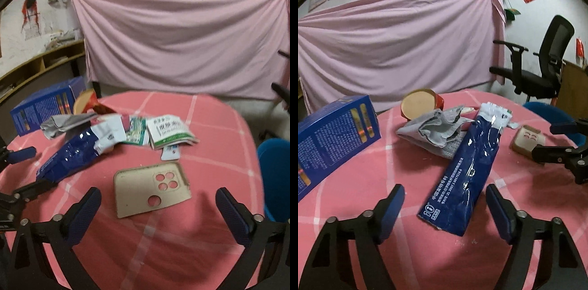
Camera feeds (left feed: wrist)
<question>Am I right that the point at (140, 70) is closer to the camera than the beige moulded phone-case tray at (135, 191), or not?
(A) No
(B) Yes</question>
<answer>(A)</answer>
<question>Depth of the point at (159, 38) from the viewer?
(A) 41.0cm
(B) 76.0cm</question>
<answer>(B)</answer>
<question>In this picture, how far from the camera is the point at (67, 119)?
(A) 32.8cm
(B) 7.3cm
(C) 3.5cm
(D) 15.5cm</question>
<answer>(D)</answer>
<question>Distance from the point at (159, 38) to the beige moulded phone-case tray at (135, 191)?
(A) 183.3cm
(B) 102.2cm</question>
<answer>(B)</answer>
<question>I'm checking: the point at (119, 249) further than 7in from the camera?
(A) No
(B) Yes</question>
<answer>(A)</answer>
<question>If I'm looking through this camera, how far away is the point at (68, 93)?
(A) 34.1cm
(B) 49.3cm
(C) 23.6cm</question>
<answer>(C)</answer>
